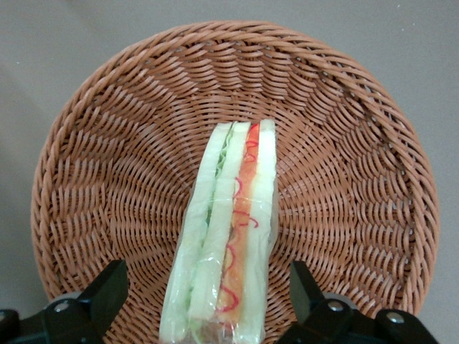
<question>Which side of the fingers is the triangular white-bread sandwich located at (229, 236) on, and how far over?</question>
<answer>1.1 cm to the right</answer>
